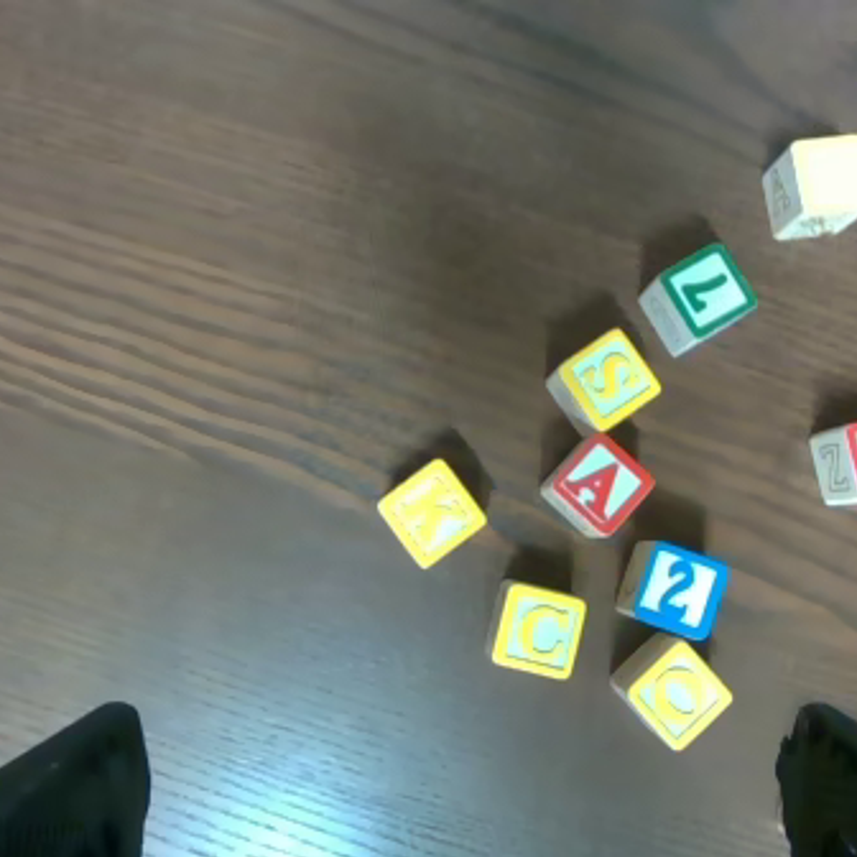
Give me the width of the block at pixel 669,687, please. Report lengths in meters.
0.037 m
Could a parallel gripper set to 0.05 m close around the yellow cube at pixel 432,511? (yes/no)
yes
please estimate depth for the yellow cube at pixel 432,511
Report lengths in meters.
0.305 m
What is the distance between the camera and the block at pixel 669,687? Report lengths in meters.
0.304 m
